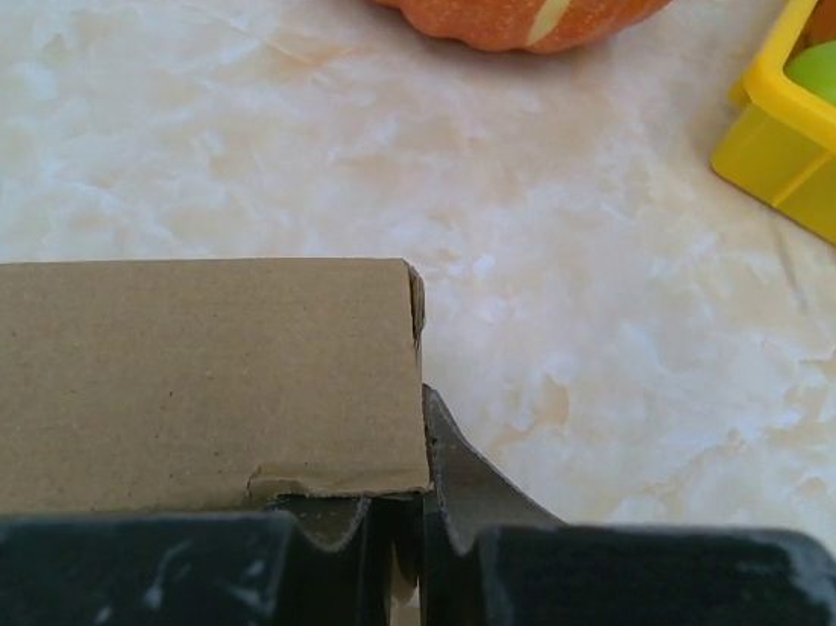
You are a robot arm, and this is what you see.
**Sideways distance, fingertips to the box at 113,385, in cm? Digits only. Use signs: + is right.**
-4.8

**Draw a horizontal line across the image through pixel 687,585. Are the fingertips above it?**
yes

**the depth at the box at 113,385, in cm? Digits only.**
9.8

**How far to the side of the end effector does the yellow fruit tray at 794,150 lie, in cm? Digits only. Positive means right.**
17.4

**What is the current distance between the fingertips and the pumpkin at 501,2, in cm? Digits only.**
19.5

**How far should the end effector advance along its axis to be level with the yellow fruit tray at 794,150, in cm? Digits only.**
15.3

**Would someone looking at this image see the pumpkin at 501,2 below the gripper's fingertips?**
no

